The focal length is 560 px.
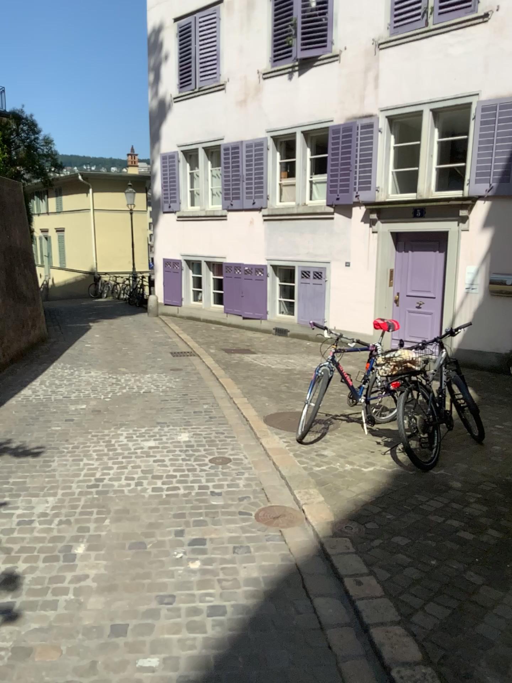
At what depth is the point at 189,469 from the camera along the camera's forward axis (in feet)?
13.5

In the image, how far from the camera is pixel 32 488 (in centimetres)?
375

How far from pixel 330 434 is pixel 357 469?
829mm

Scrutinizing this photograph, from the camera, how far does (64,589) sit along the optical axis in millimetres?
2582

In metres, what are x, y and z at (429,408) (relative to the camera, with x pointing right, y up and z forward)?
(1.36, -0.54, 4.47)

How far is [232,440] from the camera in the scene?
4.79 meters

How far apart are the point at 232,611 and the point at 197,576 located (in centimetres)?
32

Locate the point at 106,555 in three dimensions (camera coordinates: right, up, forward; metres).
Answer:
(-0.77, -1.10, 2.89)

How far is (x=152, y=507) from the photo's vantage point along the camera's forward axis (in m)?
3.48

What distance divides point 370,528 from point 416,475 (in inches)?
39.2

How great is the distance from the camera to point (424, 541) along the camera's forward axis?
3072mm

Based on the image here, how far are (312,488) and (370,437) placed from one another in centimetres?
128

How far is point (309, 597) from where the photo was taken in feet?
8.49

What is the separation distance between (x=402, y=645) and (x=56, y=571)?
1.63m

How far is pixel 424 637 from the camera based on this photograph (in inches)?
89.6

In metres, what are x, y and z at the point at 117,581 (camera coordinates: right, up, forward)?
(-0.66, -1.14, 2.66)

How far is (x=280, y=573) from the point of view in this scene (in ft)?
9.12
